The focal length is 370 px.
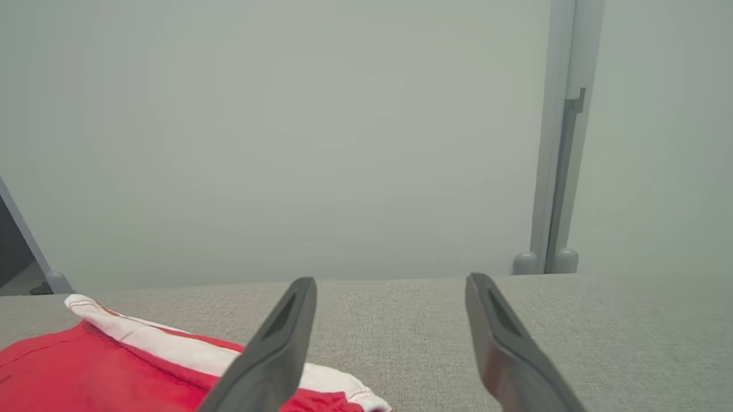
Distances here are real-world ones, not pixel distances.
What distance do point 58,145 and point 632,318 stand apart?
31.97 inches

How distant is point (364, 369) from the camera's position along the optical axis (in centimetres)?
26.1

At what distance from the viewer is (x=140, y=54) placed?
557 mm

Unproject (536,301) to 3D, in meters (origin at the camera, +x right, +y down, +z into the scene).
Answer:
(0.152, 0.085, 0.323)

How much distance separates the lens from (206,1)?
1.726 ft

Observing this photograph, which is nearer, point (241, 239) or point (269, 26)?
point (269, 26)

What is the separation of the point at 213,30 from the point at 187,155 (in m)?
0.195

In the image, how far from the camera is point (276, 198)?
630 mm

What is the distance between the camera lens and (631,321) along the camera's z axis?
11.27 inches

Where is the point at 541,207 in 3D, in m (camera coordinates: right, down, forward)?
(0.282, 0.002, 0.589)

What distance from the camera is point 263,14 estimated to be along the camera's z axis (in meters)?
0.528

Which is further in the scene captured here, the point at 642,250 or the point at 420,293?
the point at 642,250

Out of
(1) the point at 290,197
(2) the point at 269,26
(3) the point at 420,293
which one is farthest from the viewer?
(1) the point at 290,197

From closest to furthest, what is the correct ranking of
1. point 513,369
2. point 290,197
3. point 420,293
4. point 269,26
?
point 513,369
point 420,293
point 269,26
point 290,197

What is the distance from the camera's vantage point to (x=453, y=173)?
1.926 feet

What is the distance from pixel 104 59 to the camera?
1.850 ft

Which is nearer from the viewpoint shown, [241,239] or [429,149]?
[429,149]

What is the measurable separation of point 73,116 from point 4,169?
0.180 m

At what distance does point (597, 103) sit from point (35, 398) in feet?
2.238

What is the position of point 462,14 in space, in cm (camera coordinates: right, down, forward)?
(13.0, -25.9, 50.9)

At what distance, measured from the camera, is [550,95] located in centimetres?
53.7

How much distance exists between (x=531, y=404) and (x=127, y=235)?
763 mm

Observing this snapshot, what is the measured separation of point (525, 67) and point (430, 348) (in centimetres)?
43.2
